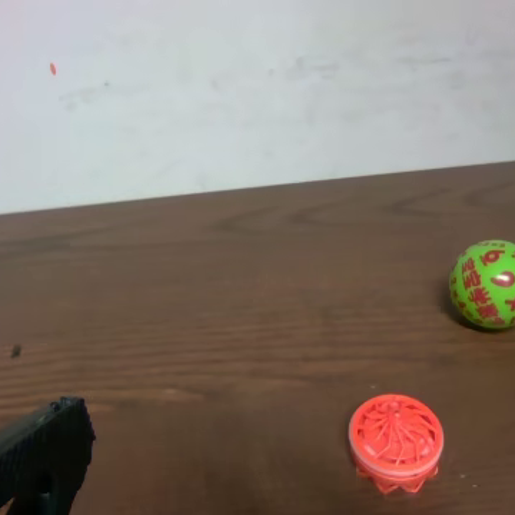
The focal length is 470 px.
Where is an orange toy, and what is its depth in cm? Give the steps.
Pixel: (395, 428)
Opposite edges: (396, 395), (396, 487)
Size in pixels = 487 - 395 = 92 px
Real size ≈ 5.1 cm
Distance from the camera = focal length * real size / size in pixels = 470 * 5.1 / 92 = 26.1 cm
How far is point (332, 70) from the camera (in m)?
0.53
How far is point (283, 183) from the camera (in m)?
0.61
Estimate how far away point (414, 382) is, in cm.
31.9
